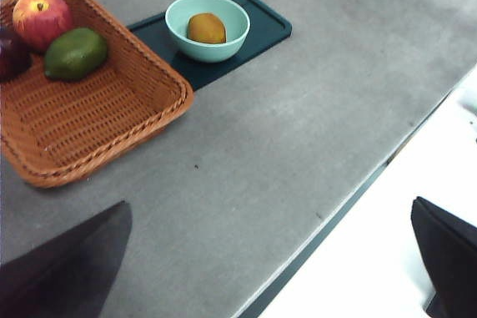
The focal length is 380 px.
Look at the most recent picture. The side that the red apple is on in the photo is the left.
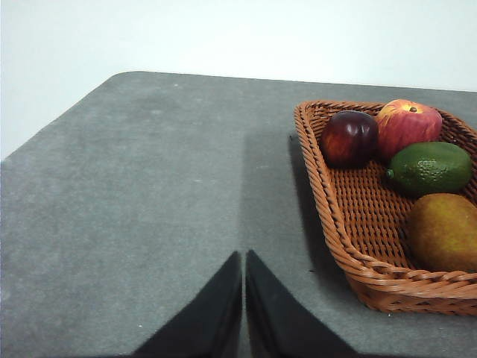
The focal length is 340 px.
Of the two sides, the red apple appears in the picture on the right.
